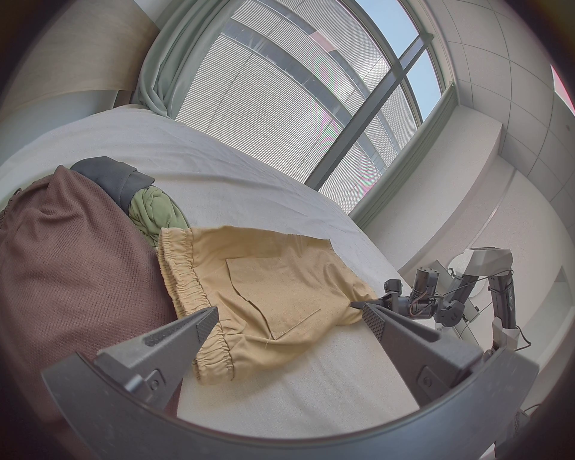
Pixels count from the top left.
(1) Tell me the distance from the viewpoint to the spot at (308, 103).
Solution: 1.014 metres.
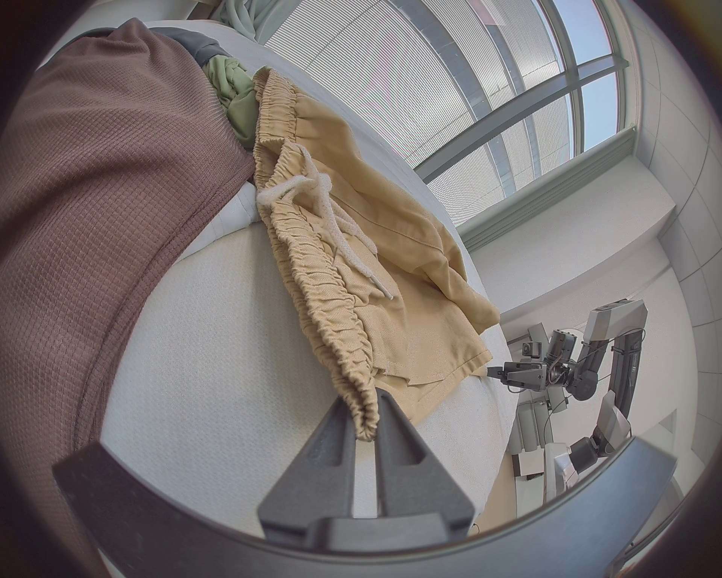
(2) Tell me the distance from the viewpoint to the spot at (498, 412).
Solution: 0.333 metres.
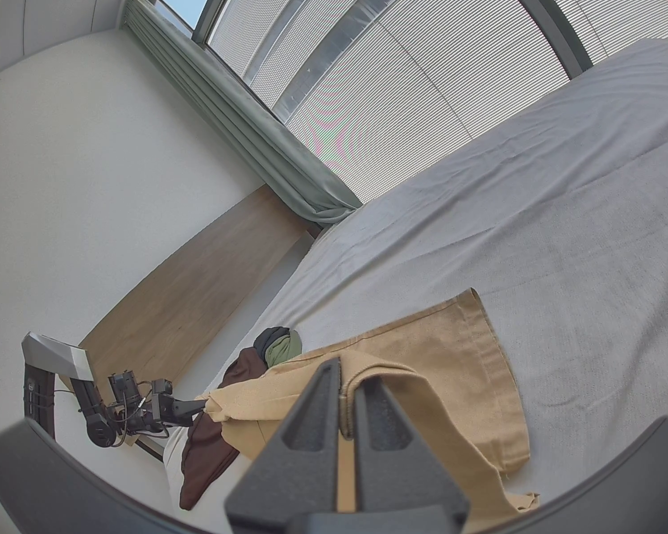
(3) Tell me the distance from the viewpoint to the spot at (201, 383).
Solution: 0.847 metres.
